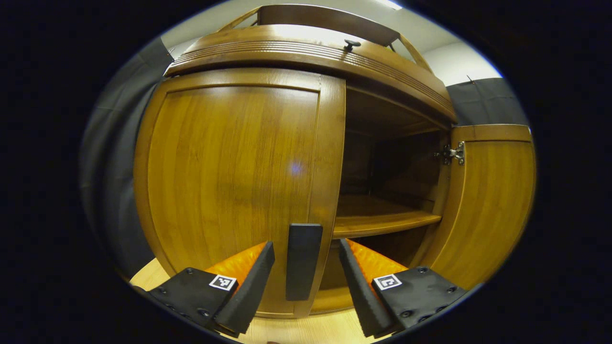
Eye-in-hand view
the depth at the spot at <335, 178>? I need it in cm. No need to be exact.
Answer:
17 centimeters
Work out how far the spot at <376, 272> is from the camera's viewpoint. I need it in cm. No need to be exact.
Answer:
7 centimeters
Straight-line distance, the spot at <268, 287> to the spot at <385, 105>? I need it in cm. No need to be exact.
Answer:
38 centimeters
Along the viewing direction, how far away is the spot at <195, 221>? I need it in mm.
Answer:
148 millimeters
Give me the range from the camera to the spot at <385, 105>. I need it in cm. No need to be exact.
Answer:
21 centimeters
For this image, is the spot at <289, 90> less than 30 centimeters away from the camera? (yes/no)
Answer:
yes
